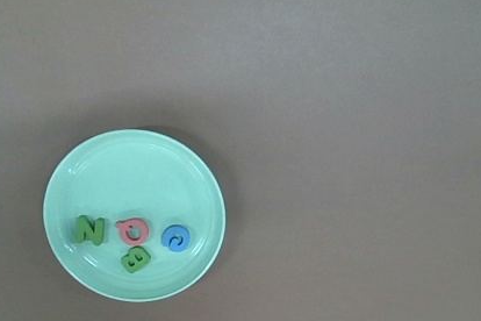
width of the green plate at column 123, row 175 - 19.8 centimeters
